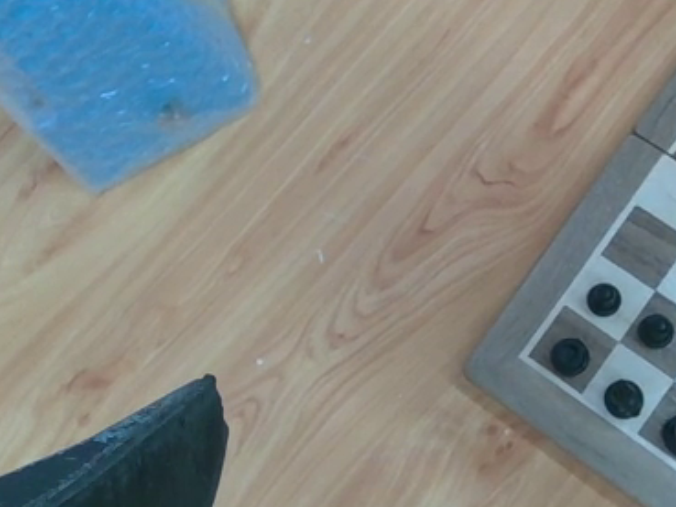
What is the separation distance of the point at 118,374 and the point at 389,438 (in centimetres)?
15.5

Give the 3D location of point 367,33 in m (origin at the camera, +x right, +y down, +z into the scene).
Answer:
(0.018, -0.123, 0.455)

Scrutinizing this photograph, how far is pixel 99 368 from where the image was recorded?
452mm

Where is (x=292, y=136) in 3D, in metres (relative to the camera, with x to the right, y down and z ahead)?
(-0.023, -0.064, 0.453)

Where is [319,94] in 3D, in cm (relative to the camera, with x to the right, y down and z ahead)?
(-0.8, -8.8, 45.4)

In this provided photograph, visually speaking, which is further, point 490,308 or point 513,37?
point 513,37

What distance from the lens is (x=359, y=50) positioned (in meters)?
0.45

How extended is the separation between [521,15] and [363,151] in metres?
0.11

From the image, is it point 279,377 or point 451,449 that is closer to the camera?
point 451,449

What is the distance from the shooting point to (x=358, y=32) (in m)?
0.46

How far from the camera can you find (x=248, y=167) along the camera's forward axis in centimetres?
45.6

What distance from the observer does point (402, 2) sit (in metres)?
0.45

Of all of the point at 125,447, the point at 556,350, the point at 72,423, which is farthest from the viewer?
the point at 72,423

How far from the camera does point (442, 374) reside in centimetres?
39.8

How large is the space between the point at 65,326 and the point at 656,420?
320 millimetres

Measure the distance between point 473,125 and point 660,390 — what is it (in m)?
0.17

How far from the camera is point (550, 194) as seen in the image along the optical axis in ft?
1.32

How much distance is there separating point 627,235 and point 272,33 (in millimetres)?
235

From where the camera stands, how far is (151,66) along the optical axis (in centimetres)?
40.0

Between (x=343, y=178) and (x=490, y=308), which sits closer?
(x=490, y=308)

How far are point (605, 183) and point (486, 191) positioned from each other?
2.60 inches

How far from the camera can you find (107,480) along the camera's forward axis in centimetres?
10.1

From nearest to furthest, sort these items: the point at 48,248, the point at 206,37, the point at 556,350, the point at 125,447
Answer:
the point at 125,447 < the point at 556,350 < the point at 206,37 < the point at 48,248
